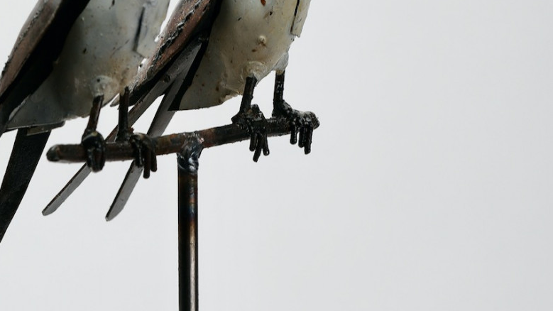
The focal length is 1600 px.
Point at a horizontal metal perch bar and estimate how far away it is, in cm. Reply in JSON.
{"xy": [178, 141], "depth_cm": 66.0}
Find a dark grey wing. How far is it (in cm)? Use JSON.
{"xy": [35, 72], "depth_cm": 64.7}
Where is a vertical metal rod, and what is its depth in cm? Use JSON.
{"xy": [188, 278], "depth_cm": 66.8}
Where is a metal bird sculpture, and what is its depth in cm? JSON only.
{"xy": [83, 40], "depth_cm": 63.4}
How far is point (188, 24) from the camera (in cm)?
68.3
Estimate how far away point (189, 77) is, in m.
0.712
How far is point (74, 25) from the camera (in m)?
0.636
